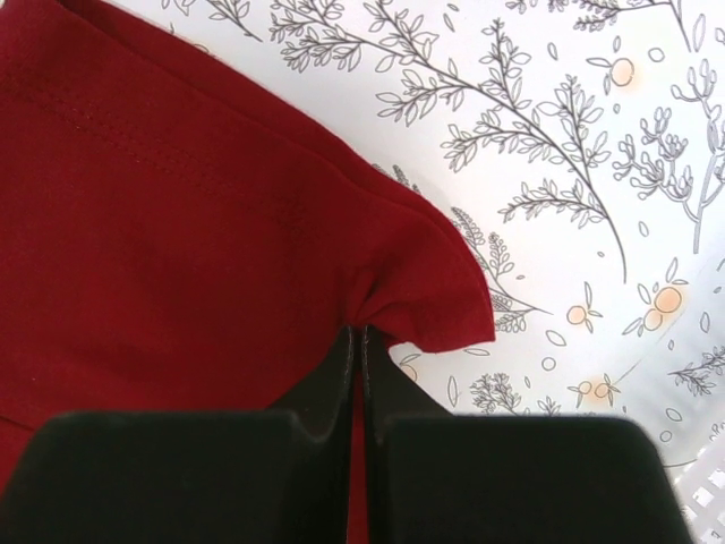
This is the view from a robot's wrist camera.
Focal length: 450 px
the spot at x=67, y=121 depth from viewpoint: 5 inches
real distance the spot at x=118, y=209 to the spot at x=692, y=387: 10 inches
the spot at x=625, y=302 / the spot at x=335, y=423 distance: 6 inches
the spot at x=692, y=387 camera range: 8 inches
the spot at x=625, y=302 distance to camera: 7 inches
